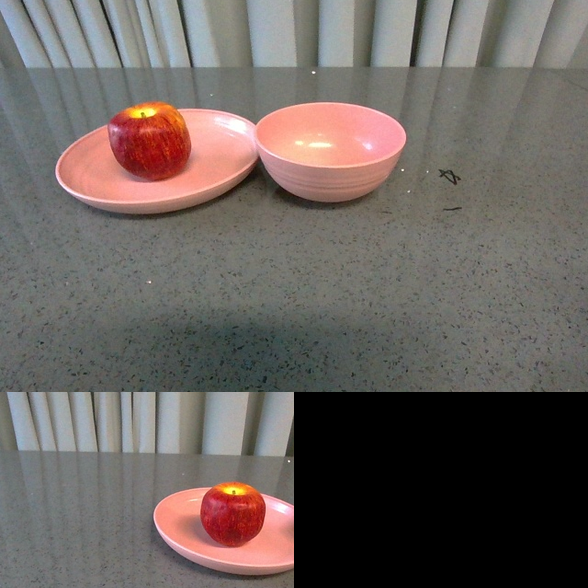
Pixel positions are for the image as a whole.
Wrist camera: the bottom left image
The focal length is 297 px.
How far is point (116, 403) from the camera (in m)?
0.67
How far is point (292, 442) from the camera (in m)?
0.72
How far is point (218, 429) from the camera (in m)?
0.70
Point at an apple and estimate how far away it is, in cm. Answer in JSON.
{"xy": [232, 514], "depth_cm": 30.8}
